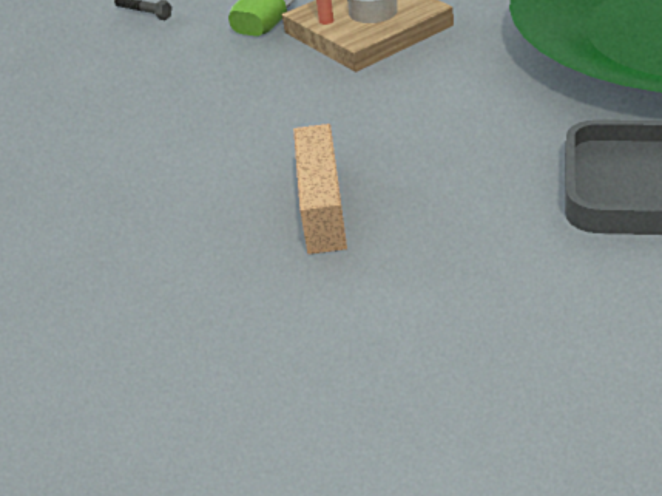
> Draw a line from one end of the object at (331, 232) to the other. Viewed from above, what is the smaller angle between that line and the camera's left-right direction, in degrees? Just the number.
86
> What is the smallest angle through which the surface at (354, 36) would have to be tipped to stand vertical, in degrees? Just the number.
90
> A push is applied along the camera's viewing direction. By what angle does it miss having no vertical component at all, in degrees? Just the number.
39
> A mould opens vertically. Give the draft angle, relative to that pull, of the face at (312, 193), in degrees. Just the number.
90
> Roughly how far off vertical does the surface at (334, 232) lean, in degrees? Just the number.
0
